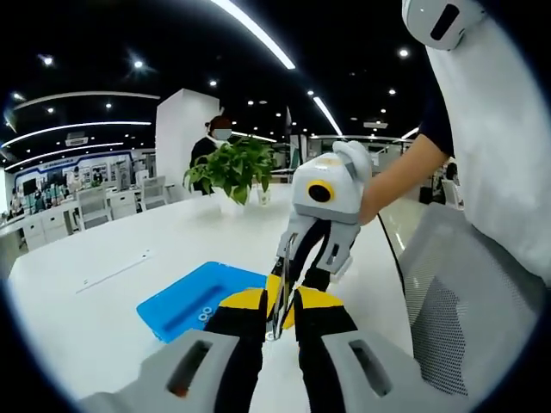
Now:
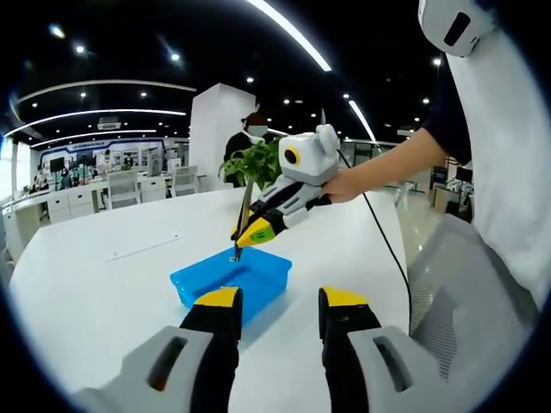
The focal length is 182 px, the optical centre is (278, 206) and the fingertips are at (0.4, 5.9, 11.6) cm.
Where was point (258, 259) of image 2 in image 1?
[232, 276]
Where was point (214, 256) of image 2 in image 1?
[183, 279]
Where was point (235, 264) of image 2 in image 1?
[207, 285]
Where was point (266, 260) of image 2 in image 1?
[240, 277]
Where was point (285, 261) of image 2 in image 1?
[260, 276]
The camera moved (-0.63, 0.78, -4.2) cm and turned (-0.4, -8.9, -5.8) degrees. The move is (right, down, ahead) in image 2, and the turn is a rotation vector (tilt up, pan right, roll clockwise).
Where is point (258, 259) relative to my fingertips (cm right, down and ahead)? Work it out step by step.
In image 1: (232, 276)
Lens distortion: too large to triangulate
Depth ≈ 33.1 cm
Right of the camera ≈ -3.7 cm
Down from the camera ≈ 10.0 cm
Offset = (right, down, depth) - fingertips = (-3.7, 10.0, 33.1) - (0.4, 5.9, 11.6) = (-4.1, 4.1, 21.5) cm
Would closing now pinch that exact spot? no
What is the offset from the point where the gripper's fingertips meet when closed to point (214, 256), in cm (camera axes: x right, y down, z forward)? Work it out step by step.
In image 1: (183, 279)
Lens distortion: too large to triangulate
Depth ≈ 29.7 cm
Right of the camera ≈ -11.2 cm
Down from the camera ≈ 8.9 cm
Offset = (right, down, depth) - fingertips = (-11.2, 8.9, 29.7) - (0.4, 5.9, 11.6) = (-11.6, 3.0, 18.1) cm
Would closing now pinch that exact spot? no
